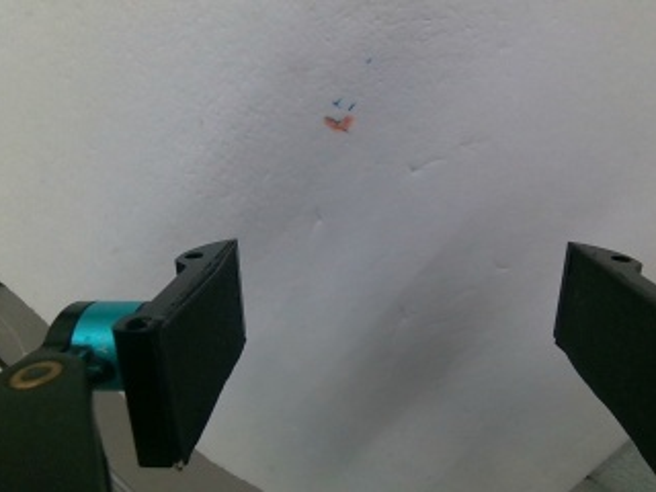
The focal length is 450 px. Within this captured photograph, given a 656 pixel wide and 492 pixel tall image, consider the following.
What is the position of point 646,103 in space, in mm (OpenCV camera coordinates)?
(100, -45, 133)

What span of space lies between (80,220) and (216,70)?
0.076 m

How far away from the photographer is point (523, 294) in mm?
146

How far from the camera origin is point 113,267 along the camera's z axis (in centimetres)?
17.0

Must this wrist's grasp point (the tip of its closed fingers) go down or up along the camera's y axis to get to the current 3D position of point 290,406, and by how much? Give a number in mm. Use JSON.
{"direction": "down", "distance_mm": 52}

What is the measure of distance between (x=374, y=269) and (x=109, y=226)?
3.89 inches

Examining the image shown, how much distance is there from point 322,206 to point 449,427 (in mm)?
92

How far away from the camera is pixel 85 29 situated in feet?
0.533

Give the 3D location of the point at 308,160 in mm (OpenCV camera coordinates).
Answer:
(-6, -29, 152)

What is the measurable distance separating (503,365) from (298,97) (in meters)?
0.116

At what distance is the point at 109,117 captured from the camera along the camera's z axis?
164mm

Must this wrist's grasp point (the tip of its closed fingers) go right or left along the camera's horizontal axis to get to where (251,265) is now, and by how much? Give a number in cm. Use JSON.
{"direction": "left", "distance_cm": 4.4}

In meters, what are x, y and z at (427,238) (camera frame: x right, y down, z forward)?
(0.034, -0.002, 0.149)

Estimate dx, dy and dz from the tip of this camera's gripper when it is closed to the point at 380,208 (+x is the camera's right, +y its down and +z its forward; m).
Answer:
(0.001, -0.020, 0.037)

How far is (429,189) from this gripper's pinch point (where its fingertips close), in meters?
0.046

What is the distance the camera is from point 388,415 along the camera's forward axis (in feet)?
0.525

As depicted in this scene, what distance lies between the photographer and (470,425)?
0.157m

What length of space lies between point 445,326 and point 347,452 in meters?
0.061

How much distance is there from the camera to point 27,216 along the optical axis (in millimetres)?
175

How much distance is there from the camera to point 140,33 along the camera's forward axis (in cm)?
15.8

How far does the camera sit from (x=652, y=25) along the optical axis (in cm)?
12.8

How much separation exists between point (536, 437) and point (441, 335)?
0.052 meters
